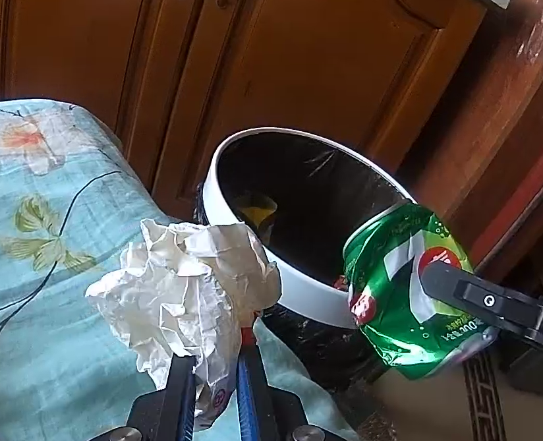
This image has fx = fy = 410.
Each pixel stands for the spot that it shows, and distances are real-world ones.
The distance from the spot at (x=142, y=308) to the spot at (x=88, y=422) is 8.3 centimeters.
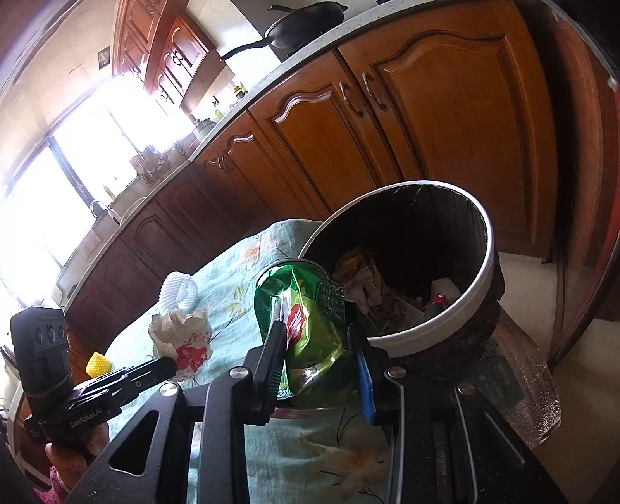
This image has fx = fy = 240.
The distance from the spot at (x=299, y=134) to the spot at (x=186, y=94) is 135.4 centimeters.
